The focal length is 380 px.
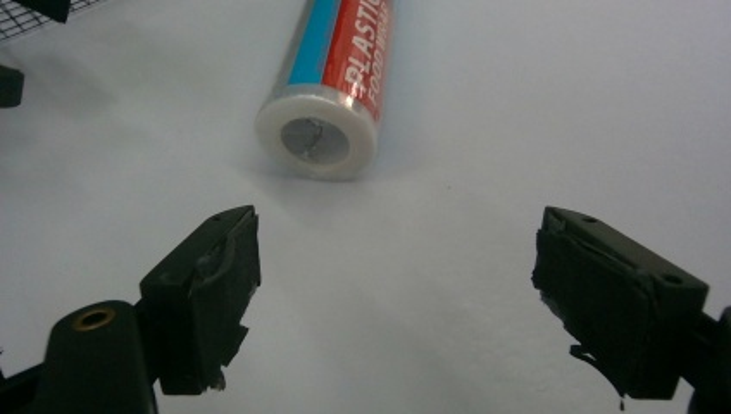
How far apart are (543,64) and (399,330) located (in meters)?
0.213

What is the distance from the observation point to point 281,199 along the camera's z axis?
0.204 meters

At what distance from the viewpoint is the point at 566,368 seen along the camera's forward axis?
157 mm

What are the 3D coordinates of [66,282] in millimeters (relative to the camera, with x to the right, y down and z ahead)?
(-145, 37, 181)

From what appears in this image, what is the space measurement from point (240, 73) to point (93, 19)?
0.468 ft

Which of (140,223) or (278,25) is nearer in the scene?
(140,223)

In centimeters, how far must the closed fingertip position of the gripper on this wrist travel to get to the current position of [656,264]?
6.3

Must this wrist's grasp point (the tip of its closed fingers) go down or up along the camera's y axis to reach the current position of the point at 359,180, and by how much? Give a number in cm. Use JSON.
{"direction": "up", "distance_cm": 2.1}

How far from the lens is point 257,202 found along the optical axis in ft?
0.667

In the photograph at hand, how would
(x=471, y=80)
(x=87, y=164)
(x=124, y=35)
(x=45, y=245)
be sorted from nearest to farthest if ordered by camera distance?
(x=45, y=245), (x=87, y=164), (x=471, y=80), (x=124, y=35)

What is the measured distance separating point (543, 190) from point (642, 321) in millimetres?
152

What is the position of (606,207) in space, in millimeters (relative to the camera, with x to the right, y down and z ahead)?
(129, 1, 199)

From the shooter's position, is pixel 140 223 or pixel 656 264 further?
pixel 140 223

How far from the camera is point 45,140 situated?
0.228 meters

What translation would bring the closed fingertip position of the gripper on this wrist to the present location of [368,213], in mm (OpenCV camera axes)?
(-7, -3, 86)

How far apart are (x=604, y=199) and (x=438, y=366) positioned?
0.130 metres

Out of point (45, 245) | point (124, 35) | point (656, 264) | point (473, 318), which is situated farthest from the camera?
point (124, 35)

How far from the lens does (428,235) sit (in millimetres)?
191

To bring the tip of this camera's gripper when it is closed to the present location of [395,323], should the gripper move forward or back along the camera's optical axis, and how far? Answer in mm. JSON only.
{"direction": "forward", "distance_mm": 55}

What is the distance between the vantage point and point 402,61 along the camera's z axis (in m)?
0.264

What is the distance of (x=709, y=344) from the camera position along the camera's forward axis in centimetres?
6.1

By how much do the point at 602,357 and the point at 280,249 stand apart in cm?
14.6

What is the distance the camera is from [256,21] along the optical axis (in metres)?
0.291

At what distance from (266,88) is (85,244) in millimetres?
139

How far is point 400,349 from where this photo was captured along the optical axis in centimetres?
16.2

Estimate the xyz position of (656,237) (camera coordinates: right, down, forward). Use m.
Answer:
(0.149, 0.016, 0.190)

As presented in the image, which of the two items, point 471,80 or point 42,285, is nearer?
point 42,285
